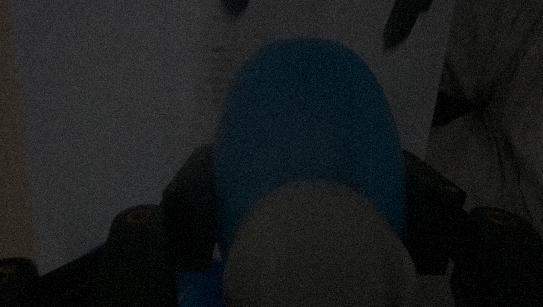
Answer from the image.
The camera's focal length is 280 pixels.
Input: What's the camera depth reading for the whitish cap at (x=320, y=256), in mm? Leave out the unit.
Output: 57
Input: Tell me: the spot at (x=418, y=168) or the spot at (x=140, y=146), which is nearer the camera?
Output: spot at (x=418, y=168)
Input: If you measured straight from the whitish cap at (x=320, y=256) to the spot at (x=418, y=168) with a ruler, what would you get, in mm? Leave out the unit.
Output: 51
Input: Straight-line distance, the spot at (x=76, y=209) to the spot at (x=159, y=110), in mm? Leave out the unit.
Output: 188
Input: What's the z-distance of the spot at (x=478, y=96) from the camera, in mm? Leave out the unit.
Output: 437
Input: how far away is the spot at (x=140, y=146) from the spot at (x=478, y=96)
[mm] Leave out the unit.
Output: 507
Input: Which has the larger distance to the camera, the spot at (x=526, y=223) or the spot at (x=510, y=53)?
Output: spot at (x=510, y=53)
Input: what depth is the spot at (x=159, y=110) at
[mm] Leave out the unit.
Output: 334
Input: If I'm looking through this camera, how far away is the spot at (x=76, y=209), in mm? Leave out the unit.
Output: 376
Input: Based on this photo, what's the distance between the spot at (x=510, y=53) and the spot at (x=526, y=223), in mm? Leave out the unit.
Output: 432
